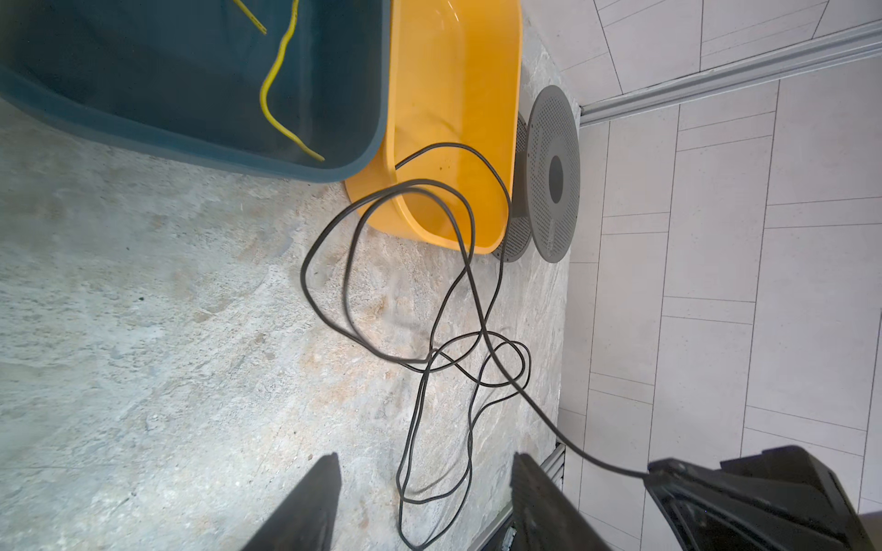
whats the distance gripper tips -> the blue bin at column 142, row 75
=> Around 206 millimetres, I'd say.
whats the distance gripper tips -> the yellow bin at column 455, row 64
=> Around 356 millimetres, I'd say.
